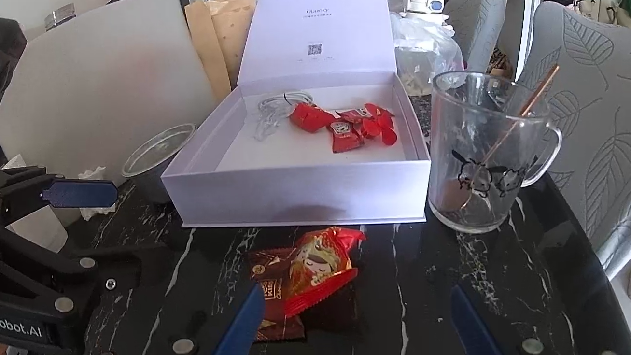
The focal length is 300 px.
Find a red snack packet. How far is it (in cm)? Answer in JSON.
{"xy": [305, 115], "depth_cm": 33.3}
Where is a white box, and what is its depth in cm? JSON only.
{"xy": [327, 7], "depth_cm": 39.7}
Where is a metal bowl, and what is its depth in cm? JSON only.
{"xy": [147, 157], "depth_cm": 28.6}
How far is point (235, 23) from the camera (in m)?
0.400
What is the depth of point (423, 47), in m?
0.373
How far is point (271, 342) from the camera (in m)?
0.170
